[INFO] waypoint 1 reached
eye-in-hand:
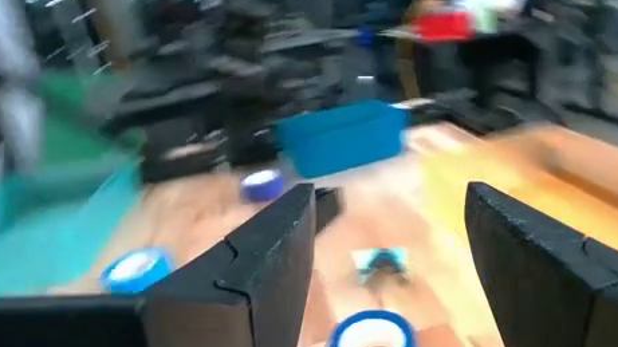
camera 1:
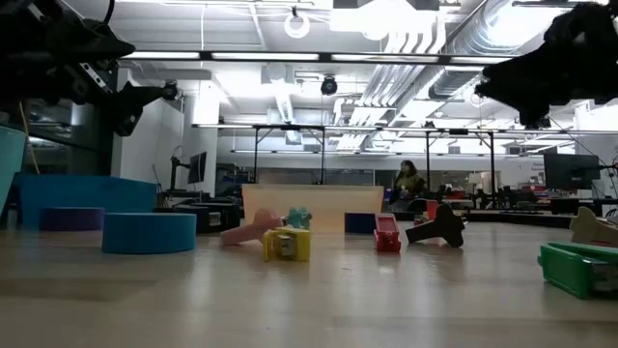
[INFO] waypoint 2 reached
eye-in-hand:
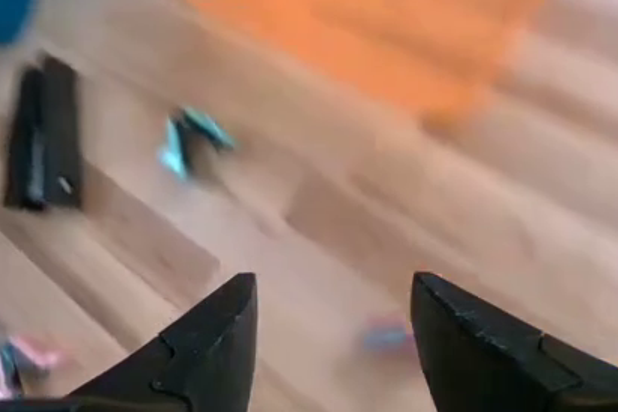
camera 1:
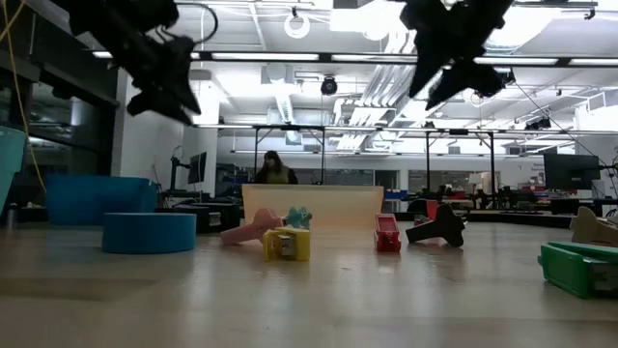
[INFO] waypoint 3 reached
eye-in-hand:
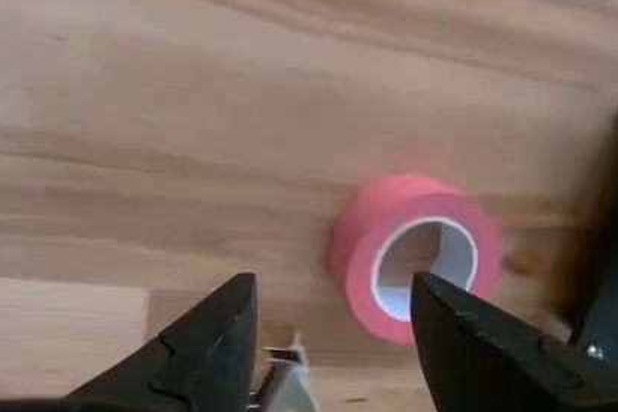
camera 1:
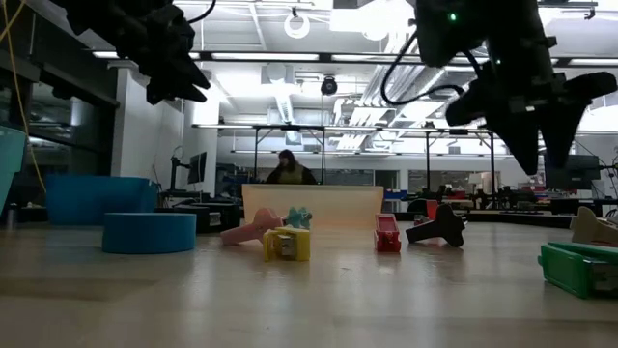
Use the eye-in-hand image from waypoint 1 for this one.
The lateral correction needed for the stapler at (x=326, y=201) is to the left.
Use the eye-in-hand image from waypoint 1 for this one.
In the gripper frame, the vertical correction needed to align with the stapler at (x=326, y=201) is 21.2 cm down.
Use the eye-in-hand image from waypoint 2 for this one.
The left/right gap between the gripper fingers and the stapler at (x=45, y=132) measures 19.2 cm left.
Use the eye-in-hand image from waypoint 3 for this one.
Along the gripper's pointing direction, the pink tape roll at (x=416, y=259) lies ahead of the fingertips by 9.1 cm.
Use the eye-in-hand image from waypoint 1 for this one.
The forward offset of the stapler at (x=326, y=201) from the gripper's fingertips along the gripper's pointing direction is 35.8 cm.
